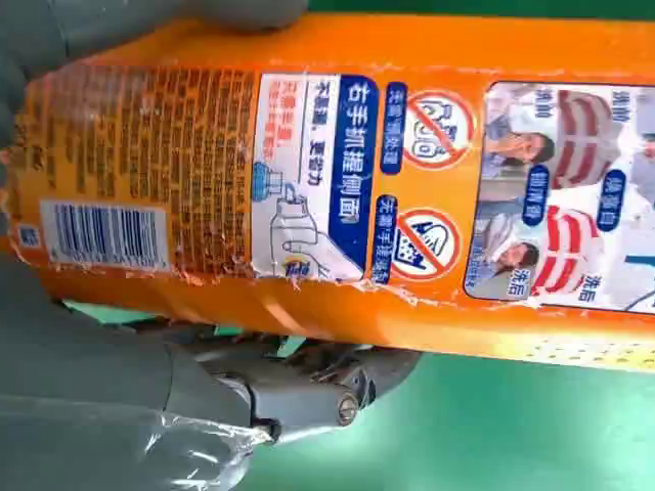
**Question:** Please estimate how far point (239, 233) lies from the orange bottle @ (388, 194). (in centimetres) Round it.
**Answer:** Around 4 cm.

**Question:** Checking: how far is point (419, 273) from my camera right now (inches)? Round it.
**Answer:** Around 4 in.

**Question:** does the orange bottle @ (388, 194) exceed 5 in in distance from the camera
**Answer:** No.

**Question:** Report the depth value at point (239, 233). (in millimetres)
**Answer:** Around 102 mm.

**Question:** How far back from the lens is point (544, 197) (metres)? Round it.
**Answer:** Around 0.09 m.

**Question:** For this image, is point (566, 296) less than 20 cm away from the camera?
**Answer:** Yes.

